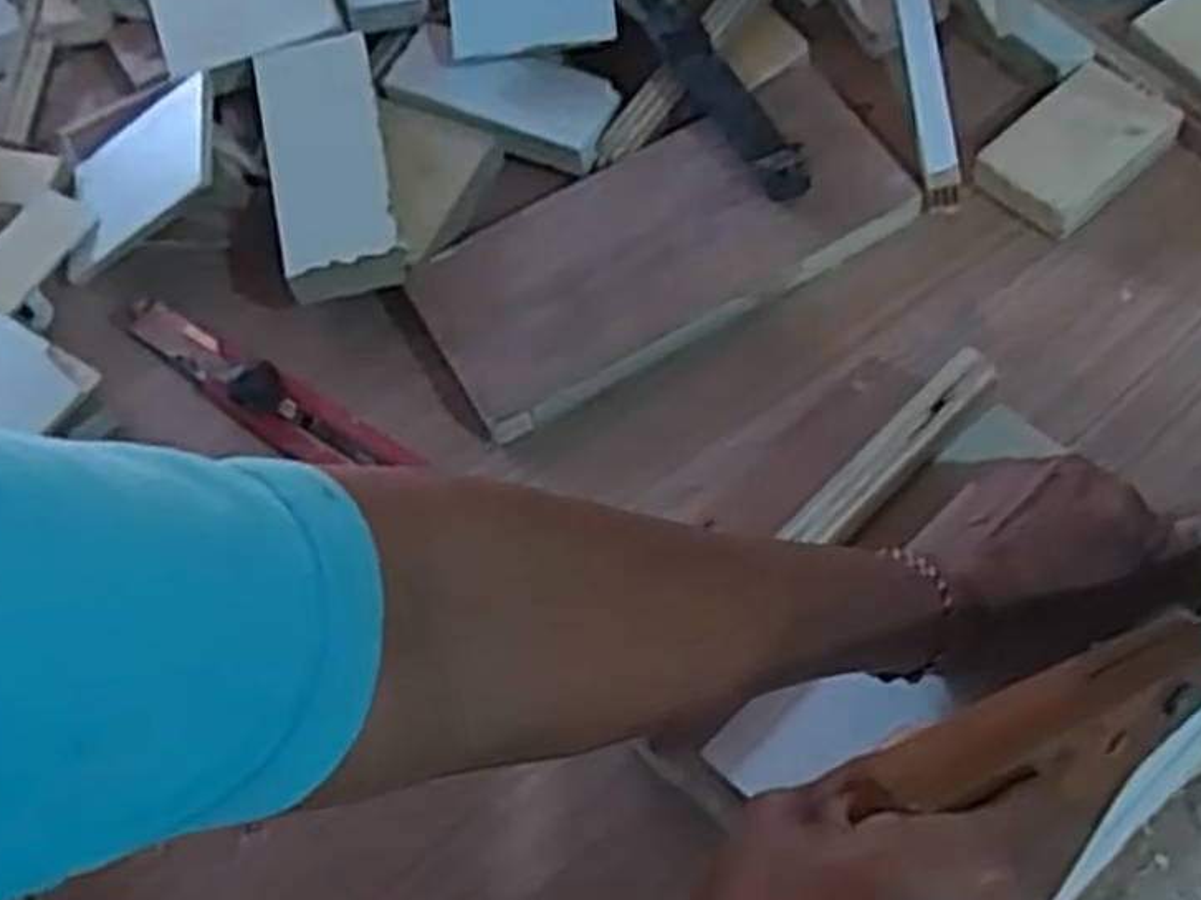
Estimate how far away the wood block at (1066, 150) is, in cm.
58.3
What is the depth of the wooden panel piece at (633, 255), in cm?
57.5
